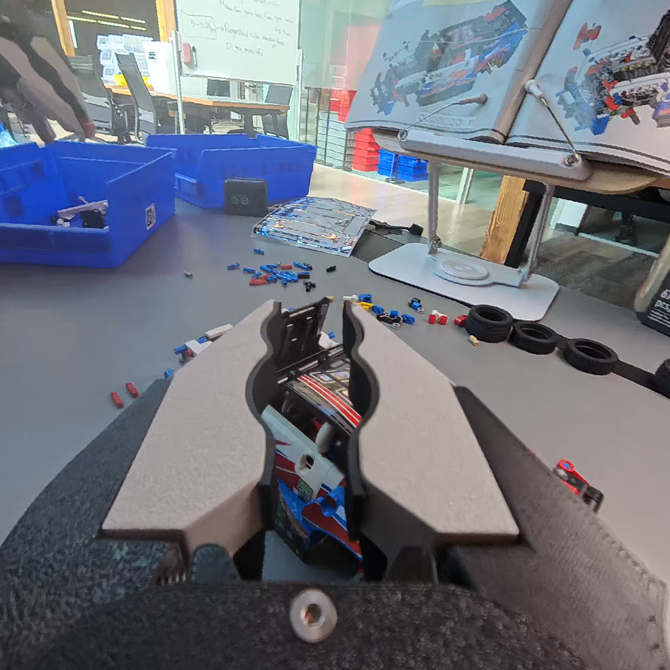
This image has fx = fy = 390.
Depth estimate for the surface at (481, 162), please. Answer in cm. No need to be exact. Digits only. -> 44
Camera-to-surface at (280, 117) range in cm? No need to be exact. Digits only. -> 378
please estimate depth for the surface at (480, 240)
Answer in cm. No need to be exact. Digits only. -> 312
Find the depth of the surface at (600, 431). Answer in cm. No need to be exact. Digits only. -> 31
distance camera the surface at (402, 188)
Answer in cm. No need to be exact. Digits only. -> 472
Determine whether the surface at (143, 614) is positioned farther from the camera than the surface at (495, 22). Write 1 for yes and 0 for no. -> 0
How far do you reckon the surface at (143, 614) is from the surface at (402, 188) in cm? No need to be exact. Digits only. -> 506
